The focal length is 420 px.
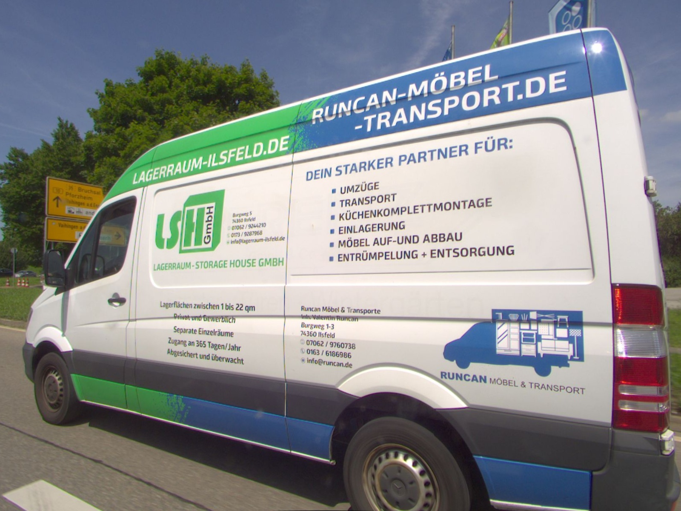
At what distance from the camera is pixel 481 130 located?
2.16 metres

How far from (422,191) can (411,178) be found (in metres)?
0.10

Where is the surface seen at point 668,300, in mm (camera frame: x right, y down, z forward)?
(1302, 174, 1726)

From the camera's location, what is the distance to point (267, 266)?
273 centimetres

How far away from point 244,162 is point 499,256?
1.84 meters

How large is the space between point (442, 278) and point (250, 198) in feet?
4.68

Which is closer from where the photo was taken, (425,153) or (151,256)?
(425,153)

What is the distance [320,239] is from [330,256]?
0.42ft

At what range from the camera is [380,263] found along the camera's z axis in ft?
7.70

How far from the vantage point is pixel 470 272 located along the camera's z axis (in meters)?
2.11

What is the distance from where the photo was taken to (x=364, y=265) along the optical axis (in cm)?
239

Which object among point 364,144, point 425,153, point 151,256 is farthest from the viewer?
point 151,256

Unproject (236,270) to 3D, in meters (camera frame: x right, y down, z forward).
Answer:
(-0.72, 0.10, 2.85)

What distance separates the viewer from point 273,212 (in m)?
2.73

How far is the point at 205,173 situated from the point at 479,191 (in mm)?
1999

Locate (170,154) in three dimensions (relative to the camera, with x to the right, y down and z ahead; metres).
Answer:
(-1.43, -0.81, 3.44)

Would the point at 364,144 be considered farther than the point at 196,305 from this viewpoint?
No

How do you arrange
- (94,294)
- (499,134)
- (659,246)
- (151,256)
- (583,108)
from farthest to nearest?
(94,294), (151,256), (499,134), (583,108), (659,246)

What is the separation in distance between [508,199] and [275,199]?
4.70 feet

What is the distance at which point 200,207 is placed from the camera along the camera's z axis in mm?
3117

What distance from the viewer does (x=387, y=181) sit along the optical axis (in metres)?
2.39

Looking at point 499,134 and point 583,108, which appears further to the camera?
point 499,134

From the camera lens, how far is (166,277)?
10.5ft
